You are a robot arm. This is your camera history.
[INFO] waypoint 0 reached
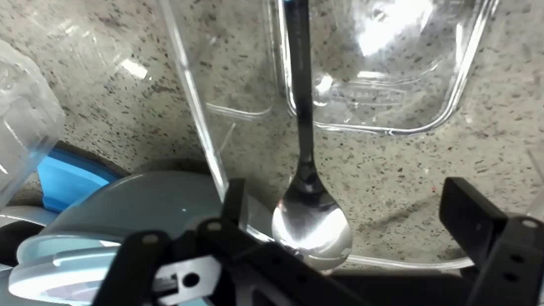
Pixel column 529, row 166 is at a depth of 223 mm.
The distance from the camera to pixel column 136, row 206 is 222 mm.
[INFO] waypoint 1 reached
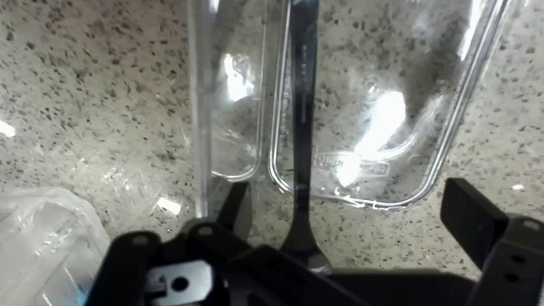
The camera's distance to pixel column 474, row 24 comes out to 162 mm.
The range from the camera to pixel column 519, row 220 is 120 mm.
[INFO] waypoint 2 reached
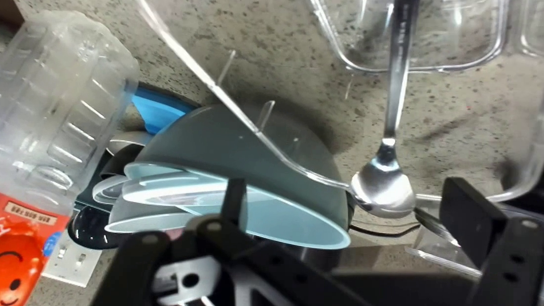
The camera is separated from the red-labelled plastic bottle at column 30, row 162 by 255 mm.
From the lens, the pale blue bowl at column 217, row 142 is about 274 mm away.
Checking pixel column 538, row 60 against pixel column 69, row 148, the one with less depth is pixel column 538, row 60.
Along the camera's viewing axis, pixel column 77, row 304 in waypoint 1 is 230 mm out.
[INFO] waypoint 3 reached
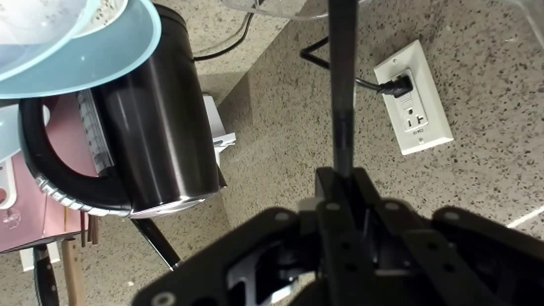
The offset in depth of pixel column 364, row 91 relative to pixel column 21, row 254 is -338 mm.
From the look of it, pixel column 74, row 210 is 522 mm from the camera.
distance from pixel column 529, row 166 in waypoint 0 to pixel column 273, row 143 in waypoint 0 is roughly 164 mm
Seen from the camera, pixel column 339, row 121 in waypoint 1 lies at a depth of 195 mm.
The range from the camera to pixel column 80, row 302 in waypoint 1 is 233 mm.
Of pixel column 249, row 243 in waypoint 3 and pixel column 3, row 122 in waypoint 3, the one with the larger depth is pixel column 3, row 122 in waypoint 3.
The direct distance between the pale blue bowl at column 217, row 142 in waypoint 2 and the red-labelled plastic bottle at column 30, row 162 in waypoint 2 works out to 129 mm.
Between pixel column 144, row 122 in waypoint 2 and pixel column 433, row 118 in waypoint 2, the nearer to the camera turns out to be pixel column 433, row 118 in waypoint 2.
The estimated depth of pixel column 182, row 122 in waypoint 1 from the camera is 210 mm.
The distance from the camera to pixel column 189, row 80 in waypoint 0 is 229 mm.
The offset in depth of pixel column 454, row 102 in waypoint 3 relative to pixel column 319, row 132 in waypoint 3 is -213 mm.
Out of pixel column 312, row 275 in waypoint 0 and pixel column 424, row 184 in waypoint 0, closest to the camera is pixel column 312, row 275 in waypoint 0.
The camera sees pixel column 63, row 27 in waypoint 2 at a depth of 290 mm.
